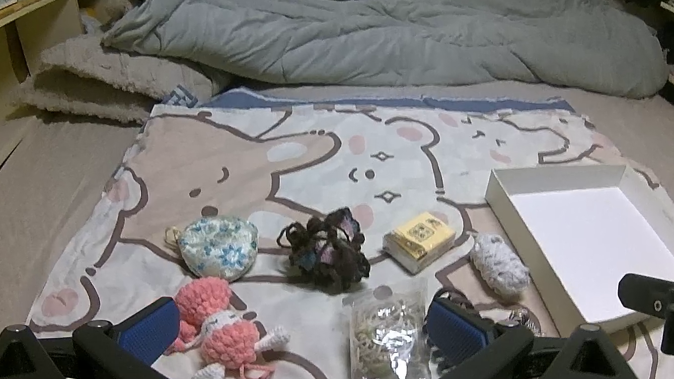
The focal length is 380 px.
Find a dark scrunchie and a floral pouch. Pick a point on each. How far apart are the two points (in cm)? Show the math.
Dark scrunchie: pixel (327, 251), depth ~ 39.0 cm
Floral pouch: pixel (219, 251), depth ~ 41.3 cm
Difference across the image ~ 12.0 cm
Depth difference = 41.3 - 39.0 = 2.3 cm
Straight-line distance = sqrt(difference across the image**2 + depth difference**2) = sqrt(12.0**2 + 2.3**2) = 12.2 cm
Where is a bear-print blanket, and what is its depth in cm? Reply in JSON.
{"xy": [304, 158], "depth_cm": 59.1}
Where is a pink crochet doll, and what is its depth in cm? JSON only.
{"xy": [219, 324], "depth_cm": 32.1}
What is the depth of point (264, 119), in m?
0.677
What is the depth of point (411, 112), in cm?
68.6
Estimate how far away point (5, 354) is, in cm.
6.7
